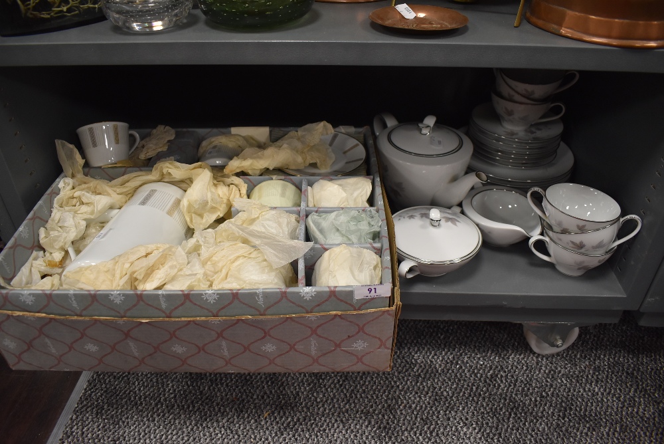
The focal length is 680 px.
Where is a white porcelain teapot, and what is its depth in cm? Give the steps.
Location: (423, 163)
Opposite edges: (374, 131), (469, 189)
Apparent span = √((469 − 374)² + (189 − 131)²) = 111 px
Physical span ≈ 15.1 cm
Distance = focal length × physical span ÷ apparent span = 680 × 15.1 ÷ 111 = 92.5 cm
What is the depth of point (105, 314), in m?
0.734
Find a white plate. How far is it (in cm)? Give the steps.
Location: (532, 172)
Opposite edges: (470, 167), (574, 163)
Apparent span = √((574 − 470)² + (167 − 163)²) = 104 px
Physical span ≈ 15.1 cm
Distance = focal length × physical span ÷ apparent span = 680 × 15.1 ÷ 104 = 98.7 cm
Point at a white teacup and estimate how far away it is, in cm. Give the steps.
Location: (594, 237)
Opposite edges: (549, 238), (640, 229)
Apparent span = √((640 − 549)² + (238 − 229)²) = 91 px
Physical span ≈ 11.5 cm
Distance = focal length × physical span ÷ apparent span = 680 × 11.5 ÷ 91 = 85.9 cm
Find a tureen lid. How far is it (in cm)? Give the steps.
Location: (435, 234)
Opposite edges: (394, 228), (481, 242)
Apparent span = √((481 − 394)² + (242 − 228)²) = 88 px
Physical span ≈ 11.5 cm
Distance = focal length × physical span ÷ apparent span = 680 × 11.5 ÷ 88 = 88.9 cm
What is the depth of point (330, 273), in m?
0.763
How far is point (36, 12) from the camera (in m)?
0.761
